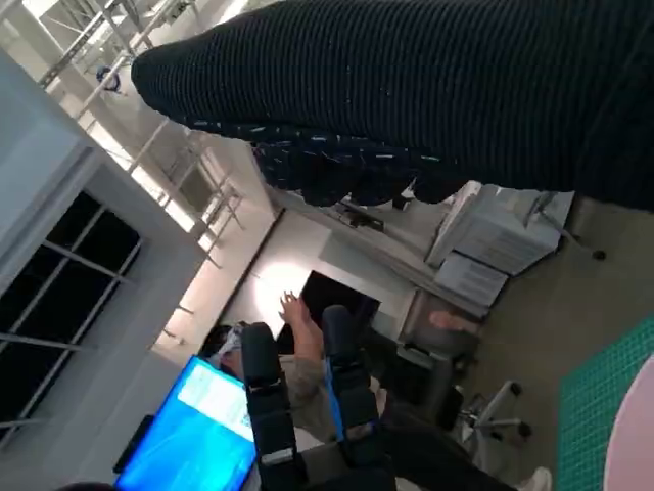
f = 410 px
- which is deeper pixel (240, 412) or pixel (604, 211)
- Probably pixel (240, 412).
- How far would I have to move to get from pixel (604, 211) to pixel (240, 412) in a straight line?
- Around 2.81 meters.
